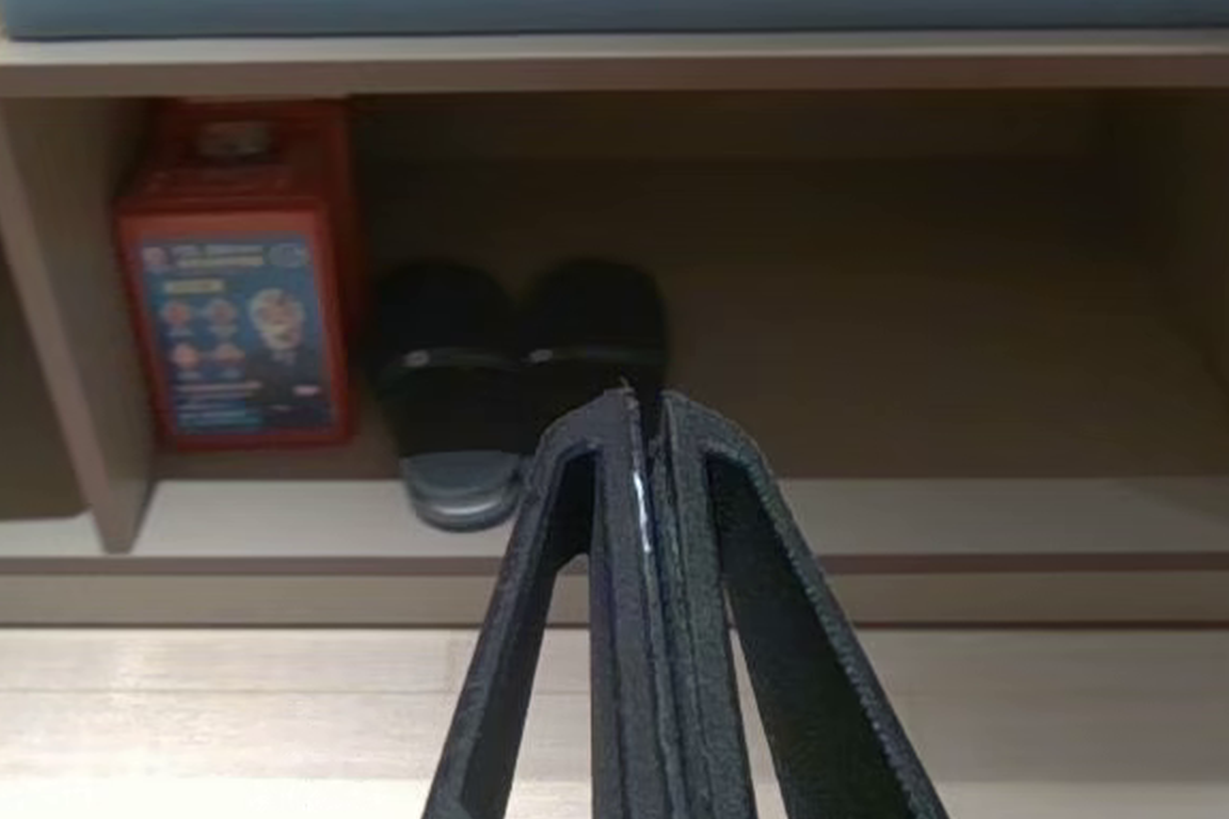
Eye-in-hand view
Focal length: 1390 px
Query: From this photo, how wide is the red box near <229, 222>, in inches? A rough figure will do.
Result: 5in
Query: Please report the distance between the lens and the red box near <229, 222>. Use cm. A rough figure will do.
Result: 87cm
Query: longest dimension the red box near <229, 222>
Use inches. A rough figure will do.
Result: 8in
